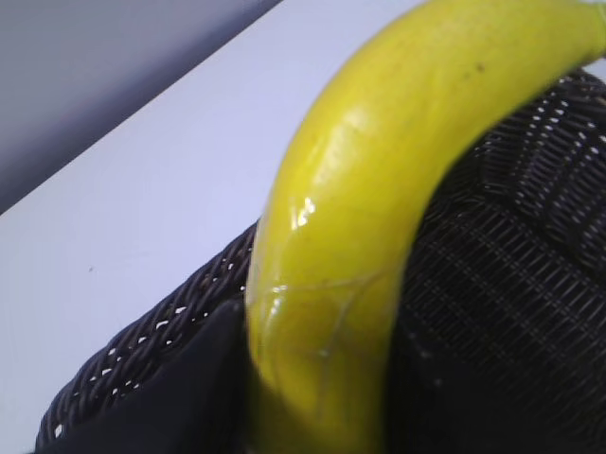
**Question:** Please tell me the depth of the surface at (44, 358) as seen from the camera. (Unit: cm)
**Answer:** Approximately 31.6 centimeters.

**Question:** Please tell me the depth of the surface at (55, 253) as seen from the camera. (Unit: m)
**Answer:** Approximately 0.341 meters.

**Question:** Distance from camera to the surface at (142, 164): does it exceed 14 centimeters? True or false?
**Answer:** True.

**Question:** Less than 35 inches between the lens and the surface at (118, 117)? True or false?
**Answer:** True.

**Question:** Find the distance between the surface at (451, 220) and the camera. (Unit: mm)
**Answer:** Approximately 276 millimeters.

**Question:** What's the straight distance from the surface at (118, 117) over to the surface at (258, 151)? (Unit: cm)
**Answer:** Approximately 15.5 centimeters.

